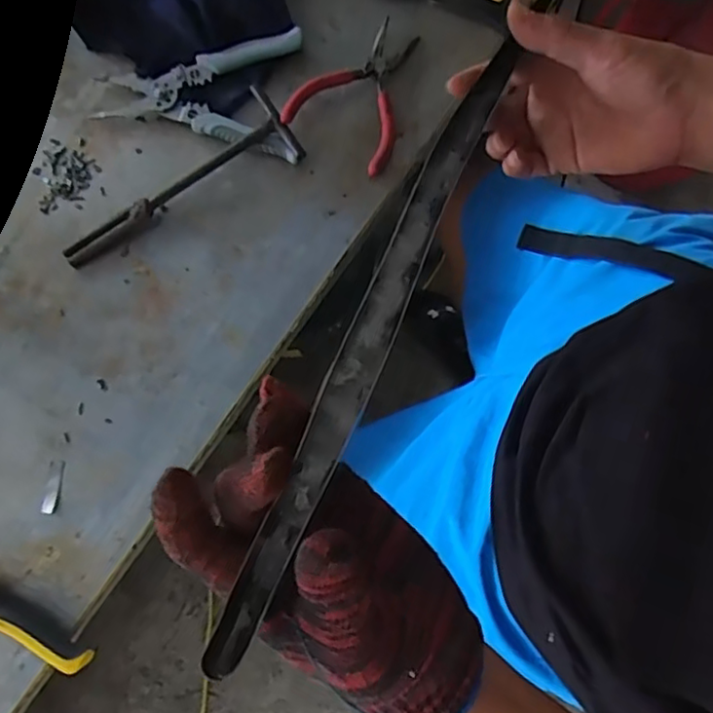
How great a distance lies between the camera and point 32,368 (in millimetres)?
530

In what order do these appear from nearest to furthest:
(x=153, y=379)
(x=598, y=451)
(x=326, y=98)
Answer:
(x=598, y=451)
(x=153, y=379)
(x=326, y=98)

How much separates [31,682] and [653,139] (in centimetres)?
58.4

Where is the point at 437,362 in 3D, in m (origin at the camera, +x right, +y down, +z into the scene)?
(0.168, 0.013, 1.297)

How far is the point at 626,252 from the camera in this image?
505 mm

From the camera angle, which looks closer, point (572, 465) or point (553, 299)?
point (572, 465)

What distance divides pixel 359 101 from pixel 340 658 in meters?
0.482

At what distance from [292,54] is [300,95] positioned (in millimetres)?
61

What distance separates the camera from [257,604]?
0.269 metres

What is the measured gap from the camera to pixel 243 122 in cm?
56.5

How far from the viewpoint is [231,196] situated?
564 mm

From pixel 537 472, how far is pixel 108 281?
0.387 metres

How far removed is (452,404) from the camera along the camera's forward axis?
0.548 meters

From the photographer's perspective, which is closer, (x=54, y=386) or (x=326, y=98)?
(x=54, y=386)

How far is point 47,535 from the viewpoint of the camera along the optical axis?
1.653 ft

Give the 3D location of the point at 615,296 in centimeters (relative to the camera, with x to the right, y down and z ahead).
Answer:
(20.2, -4.7, 49.2)

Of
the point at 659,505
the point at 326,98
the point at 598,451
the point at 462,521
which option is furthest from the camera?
the point at 326,98

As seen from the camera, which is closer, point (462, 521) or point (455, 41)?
point (462, 521)

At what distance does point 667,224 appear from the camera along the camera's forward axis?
52.3 cm

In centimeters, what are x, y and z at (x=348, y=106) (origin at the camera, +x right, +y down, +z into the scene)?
(-0.8, -23.0, 57.8)

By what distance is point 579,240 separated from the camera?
545 mm

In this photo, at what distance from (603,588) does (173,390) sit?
0.352 m

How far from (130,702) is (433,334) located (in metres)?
0.890
